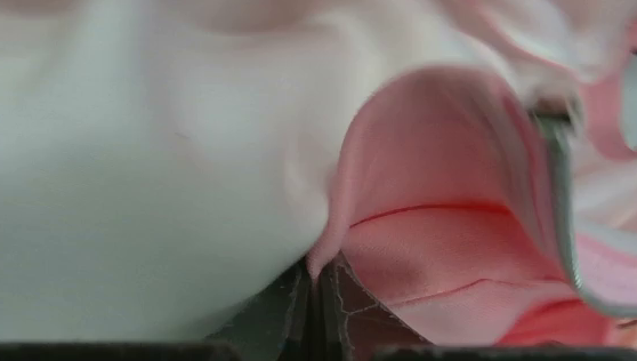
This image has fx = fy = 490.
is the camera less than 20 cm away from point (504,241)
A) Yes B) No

A) Yes

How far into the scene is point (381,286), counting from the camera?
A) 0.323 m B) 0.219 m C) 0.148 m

C) 0.148 m

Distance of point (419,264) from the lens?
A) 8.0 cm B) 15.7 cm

B) 15.7 cm

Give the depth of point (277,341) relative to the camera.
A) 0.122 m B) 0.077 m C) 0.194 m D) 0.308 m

B) 0.077 m

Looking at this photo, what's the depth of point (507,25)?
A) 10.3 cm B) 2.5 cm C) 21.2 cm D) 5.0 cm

C) 21.2 cm

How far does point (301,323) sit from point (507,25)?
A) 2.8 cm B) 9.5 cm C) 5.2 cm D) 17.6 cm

D) 17.6 cm

